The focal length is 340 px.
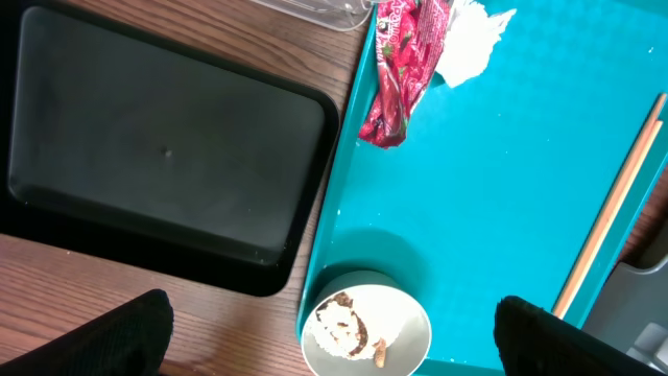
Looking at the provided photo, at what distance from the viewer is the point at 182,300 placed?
1.132 ft

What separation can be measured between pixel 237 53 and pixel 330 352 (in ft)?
0.974

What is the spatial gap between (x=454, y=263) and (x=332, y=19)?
0.851 ft

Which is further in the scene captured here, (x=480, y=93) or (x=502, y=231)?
(x=502, y=231)

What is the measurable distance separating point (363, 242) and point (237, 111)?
17.0 cm

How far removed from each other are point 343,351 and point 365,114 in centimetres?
23.5

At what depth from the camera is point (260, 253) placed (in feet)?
1.092

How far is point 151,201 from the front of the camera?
310mm

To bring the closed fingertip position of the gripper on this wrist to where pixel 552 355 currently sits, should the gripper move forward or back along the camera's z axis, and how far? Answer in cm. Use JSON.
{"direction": "back", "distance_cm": 2.3}

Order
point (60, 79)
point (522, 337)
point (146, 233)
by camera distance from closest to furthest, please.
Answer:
point (522, 337) → point (60, 79) → point (146, 233)

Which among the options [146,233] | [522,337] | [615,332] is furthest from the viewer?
[615,332]

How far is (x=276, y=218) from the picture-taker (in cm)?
32.3

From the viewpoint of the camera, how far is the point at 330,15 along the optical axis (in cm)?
27.1

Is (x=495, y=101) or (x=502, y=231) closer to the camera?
(x=495, y=101)

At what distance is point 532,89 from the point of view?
0.301 metres

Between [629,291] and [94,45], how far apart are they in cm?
55.3

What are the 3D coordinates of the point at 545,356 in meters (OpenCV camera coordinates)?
(0.047, 0.037, 0.074)

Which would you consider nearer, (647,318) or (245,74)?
(245,74)

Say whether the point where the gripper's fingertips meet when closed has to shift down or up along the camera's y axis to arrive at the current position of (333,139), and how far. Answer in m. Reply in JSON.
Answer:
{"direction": "up", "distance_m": 0.077}

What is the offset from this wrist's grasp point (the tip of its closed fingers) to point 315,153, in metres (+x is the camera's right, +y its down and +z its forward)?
(-0.017, -0.066, 0.210)

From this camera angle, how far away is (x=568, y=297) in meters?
0.366

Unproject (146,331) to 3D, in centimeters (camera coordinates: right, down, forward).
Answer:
(-4.7, 3.5, 8.3)

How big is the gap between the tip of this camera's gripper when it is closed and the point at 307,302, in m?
0.266

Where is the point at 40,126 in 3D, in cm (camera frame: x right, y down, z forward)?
(-25.0, -5.3, 28.5)

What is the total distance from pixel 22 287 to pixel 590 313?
597 millimetres

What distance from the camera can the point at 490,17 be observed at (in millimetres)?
251

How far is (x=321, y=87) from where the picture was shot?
29.1 centimetres
